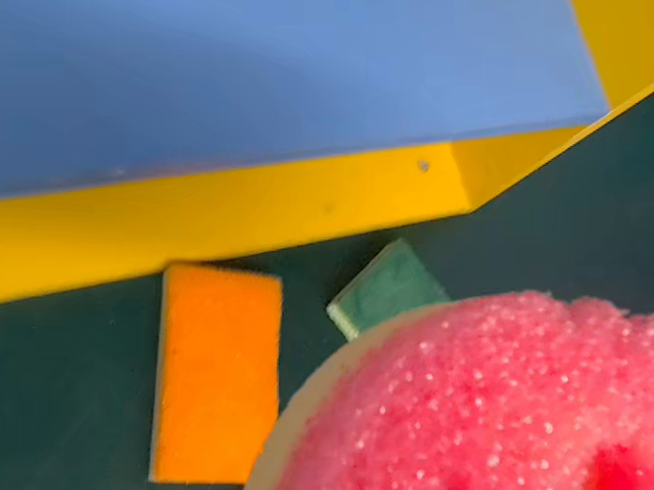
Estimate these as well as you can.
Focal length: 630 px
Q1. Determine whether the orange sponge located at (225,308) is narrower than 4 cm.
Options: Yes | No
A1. No

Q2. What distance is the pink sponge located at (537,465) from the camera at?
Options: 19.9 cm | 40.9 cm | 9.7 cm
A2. 9.7 cm

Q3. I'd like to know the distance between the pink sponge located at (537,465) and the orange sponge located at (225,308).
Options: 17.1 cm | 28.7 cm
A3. 28.7 cm

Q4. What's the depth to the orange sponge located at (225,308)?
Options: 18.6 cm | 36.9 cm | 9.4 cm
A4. 36.9 cm

